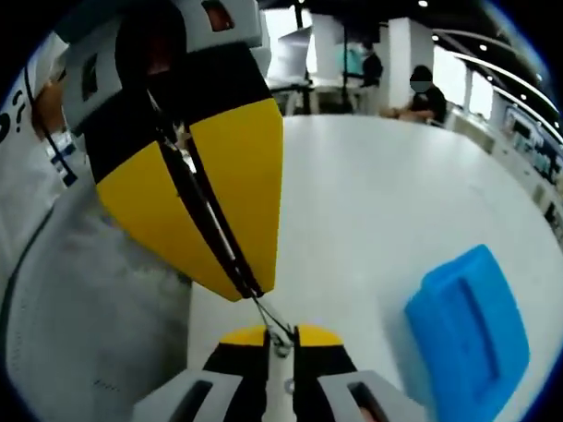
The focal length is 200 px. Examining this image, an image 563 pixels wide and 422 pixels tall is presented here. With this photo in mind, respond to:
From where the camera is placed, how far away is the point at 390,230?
0.226m

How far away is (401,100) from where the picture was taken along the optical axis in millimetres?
2675

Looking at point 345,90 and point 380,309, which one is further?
point 345,90

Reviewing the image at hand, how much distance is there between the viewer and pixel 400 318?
142 mm

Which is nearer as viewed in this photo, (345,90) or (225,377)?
(225,377)

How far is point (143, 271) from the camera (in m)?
0.202

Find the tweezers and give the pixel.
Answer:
(213,228)

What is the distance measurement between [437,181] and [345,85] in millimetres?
1548

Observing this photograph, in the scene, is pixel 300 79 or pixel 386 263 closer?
pixel 386 263

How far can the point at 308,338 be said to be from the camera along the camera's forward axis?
0.082 meters

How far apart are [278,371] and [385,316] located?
110 mm

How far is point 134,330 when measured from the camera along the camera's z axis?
0.137m

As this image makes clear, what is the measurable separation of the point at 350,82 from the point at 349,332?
7.677ft

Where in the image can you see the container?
(467, 334)

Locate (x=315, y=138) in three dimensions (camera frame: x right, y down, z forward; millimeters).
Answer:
(83, -182, 461)

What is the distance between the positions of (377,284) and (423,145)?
505 millimetres

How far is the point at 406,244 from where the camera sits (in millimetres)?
207

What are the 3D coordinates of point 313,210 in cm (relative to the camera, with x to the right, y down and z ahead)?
(4.3, -0.1, 26.2)

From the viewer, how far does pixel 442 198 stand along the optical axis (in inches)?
10.59
